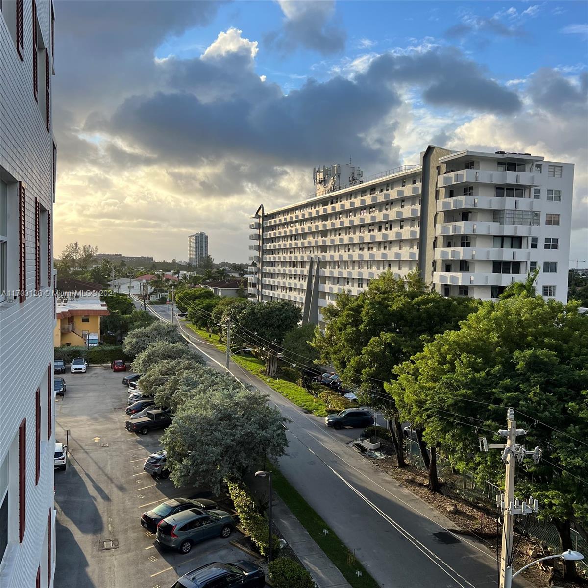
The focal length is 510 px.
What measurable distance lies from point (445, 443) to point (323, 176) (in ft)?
201

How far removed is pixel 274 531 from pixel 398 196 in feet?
126

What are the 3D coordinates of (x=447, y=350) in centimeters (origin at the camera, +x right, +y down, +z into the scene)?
(630, 232, 2086)

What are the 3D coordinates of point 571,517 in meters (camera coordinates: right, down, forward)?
(8.75, 7.06, 16.06)

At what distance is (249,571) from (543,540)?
11.7 m

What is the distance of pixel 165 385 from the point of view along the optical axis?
102ft

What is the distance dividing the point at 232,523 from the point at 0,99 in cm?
1920

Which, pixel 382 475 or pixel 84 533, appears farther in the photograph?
pixel 382 475

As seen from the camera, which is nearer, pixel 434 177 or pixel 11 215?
pixel 11 215

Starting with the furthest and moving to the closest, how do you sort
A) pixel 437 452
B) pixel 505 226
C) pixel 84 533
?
pixel 505 226, pixel 437 452, pixel 84 533

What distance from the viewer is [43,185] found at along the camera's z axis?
1041 cm

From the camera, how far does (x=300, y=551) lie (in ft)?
64.4

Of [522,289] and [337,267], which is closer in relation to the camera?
[522,289]

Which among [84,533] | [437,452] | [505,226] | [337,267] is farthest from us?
[337,267]

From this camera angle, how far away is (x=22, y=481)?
24.7ft

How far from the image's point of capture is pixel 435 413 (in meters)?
20.2

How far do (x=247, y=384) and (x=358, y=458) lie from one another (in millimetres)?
8405

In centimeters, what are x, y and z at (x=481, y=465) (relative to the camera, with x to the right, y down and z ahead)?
(634, 579, 1720)

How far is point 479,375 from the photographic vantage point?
60.3 ft

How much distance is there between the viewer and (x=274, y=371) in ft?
173

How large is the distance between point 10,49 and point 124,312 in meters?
73.3

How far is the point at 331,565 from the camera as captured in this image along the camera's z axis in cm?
1870

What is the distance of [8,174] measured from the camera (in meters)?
6.43
